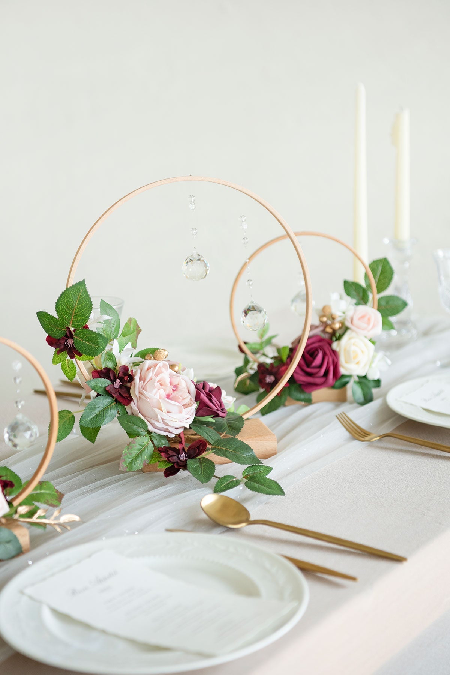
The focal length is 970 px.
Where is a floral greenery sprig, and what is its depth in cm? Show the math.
Pixel: (148, 398)
Opposite edges: (41, 311), (282, 493)
Span in the image = √((282 - 41)² + (493 - 311)²) = 302 px
Actual span ≈ 31.9 cm
Distance = focal length · actual span / span in the image = 970 · 31.9 / 302 = 102.5 cm
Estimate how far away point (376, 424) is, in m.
1.182
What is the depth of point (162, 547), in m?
0.859
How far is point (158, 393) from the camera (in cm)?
100.2
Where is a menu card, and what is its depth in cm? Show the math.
Pixel: (154, 605)
Opposite edges: (25, 588), (274, 623)
Span in the image = √((274 - 25)² + (623 - 588)²) = 251 px
Actual span ≈ 20.3 cm
Distance = focal length · actual span / span in the image = 970 · 20.3 / 251 = 78.5 cm
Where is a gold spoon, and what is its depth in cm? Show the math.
Pixel: (241, 519)
Opposite edges: (200, 503), (405, 560)
Span in the image = √((405 - 200)² + (560 - 503)²) = 213 px
Actual span ≈ 20.6 cm
Distance = focal length · actual span / span in the image = 970 · 20.6 / 213 = 93.8 cm
